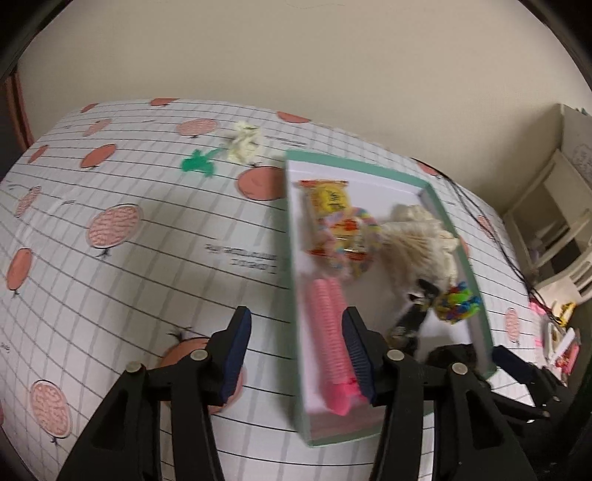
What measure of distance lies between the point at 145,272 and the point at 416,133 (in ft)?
1.751

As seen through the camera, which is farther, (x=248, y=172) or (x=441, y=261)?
(x=248, y=172)

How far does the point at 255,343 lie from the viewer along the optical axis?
16.2 centimetres

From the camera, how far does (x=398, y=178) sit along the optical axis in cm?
29.4

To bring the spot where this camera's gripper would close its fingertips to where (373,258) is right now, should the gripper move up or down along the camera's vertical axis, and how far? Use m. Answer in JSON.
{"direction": "up", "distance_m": 0.031}

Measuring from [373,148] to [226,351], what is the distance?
1.327 feet

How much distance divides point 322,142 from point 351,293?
0.257 m

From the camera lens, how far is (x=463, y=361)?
0.151m

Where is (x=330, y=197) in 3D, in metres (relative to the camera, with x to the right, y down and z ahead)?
(0.036, -0.057, 0.221)

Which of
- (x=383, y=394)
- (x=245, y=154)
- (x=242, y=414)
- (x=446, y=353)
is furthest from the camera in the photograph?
(x=245, y=154)

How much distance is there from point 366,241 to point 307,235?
0.058 metres

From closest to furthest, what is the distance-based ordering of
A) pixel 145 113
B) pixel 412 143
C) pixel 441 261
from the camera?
pixel 441 261
pixel 145 113
pixel 412 143

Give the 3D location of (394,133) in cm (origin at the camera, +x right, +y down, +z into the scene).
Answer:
(21.7, -26.2, 40.9)

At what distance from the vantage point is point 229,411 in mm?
130

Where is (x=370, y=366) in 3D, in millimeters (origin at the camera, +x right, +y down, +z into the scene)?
(27, 40, 71)

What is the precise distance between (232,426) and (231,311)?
9.2 centimetres

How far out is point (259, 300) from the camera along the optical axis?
18.2 cm

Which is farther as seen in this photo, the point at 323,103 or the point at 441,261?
the point at 323,103

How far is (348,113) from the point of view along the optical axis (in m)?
0.397

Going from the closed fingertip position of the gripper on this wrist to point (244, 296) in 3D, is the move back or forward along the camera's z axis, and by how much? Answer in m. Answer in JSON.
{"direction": "forward", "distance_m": 0.050}

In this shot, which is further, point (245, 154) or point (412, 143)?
point (412, 143)

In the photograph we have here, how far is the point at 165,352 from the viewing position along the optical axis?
0.463 ft

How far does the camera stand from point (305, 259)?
0.208 m

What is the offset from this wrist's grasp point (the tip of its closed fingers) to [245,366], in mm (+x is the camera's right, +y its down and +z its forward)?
(-36, 48, 21)

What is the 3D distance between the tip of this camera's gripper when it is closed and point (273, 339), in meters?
0.050

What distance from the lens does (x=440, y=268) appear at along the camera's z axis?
0.584 ft

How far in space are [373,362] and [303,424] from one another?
0.085m
